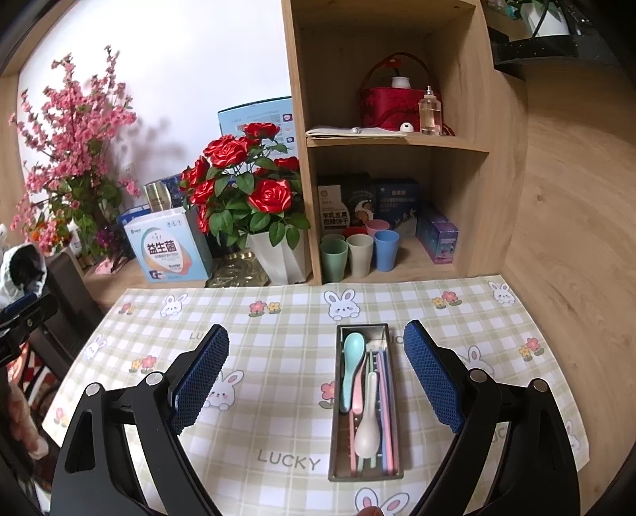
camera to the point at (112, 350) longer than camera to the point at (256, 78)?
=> no
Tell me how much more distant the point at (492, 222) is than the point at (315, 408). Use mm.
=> 144
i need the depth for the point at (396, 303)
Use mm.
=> 544
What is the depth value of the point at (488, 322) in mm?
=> 444
